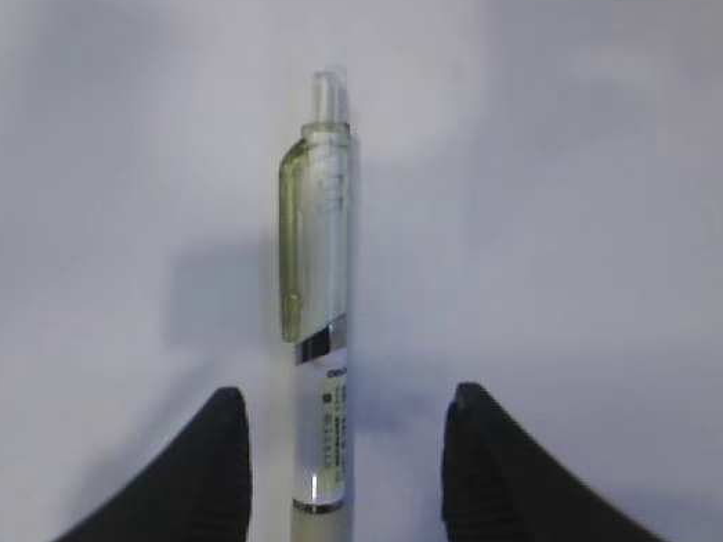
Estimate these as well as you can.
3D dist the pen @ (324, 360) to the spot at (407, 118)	59 mm.
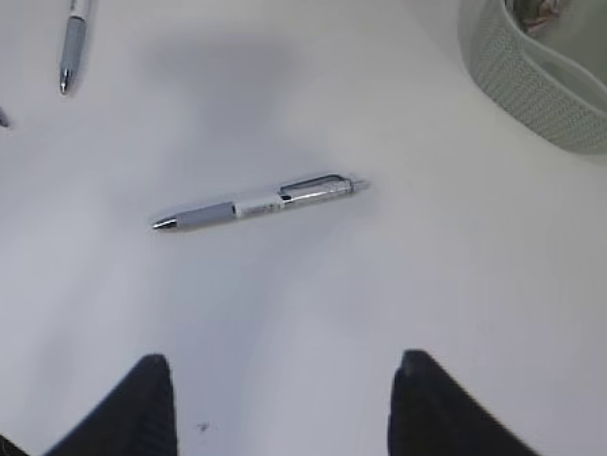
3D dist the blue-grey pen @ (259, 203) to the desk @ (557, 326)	219 mm.
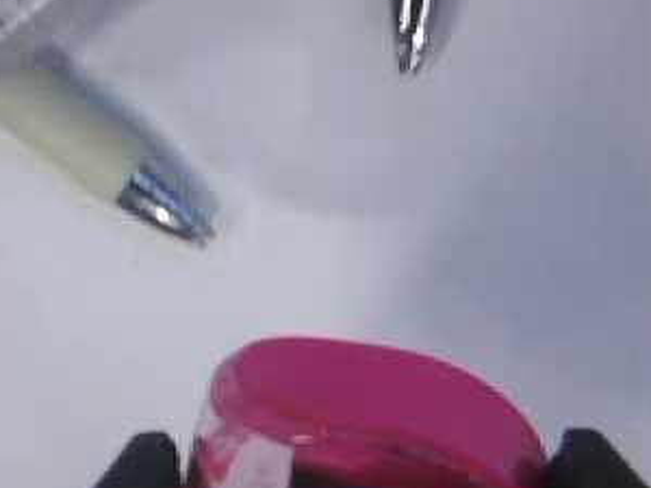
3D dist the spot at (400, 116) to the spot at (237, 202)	31 mm.
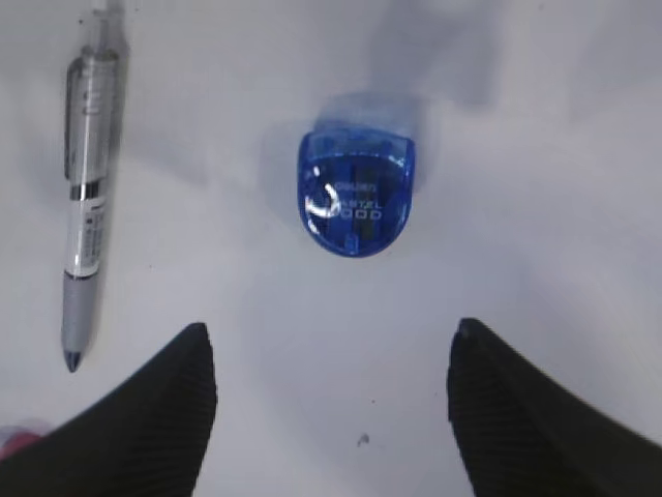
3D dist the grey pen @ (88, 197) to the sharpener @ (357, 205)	95 mm.
